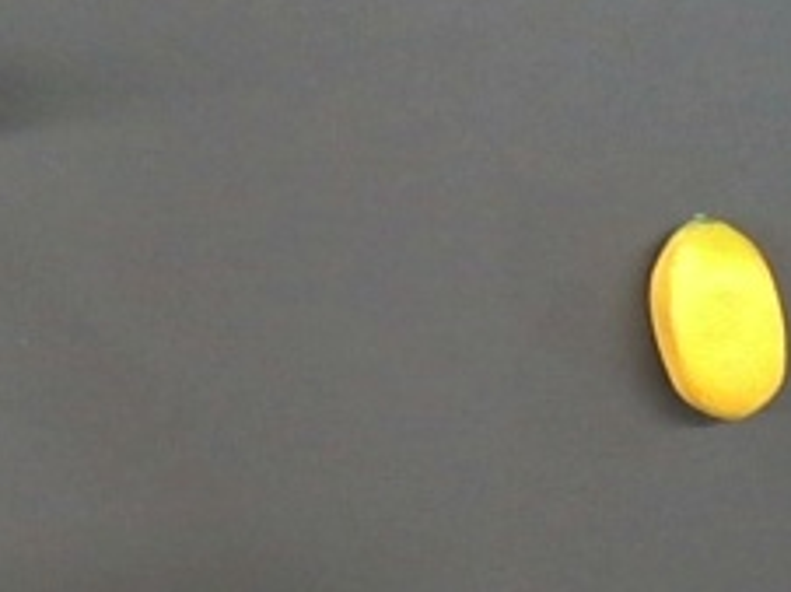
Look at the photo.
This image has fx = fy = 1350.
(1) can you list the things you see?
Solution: just one yellow oval fruit-like object on a grey surface.
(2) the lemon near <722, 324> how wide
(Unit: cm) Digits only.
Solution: 5.3
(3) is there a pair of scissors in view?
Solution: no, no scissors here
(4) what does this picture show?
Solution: a yellow-orange oval object that looks like a fruit is lying on a plain grey surface, over on the right side.
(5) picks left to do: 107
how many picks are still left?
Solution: 107 picks
